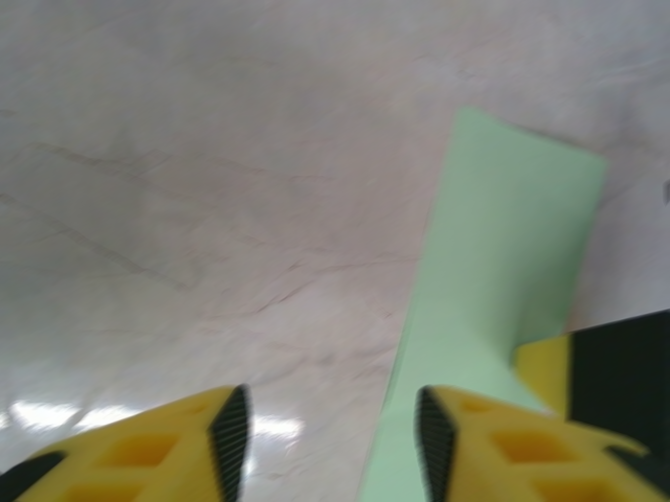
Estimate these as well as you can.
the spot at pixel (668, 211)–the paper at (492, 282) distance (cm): 18.2
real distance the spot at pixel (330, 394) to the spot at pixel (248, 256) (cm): 6.7
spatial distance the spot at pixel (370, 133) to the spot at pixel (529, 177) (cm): 9.8
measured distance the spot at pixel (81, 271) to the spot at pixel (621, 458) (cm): 12.9
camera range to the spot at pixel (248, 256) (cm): 13.9
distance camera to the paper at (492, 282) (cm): 20.3
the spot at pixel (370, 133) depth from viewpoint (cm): 15.6
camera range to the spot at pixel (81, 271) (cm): 11.5
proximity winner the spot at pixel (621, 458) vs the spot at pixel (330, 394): spot at pixel (621, 458)
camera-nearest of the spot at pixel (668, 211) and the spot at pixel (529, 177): spot at pixel (529, 177)
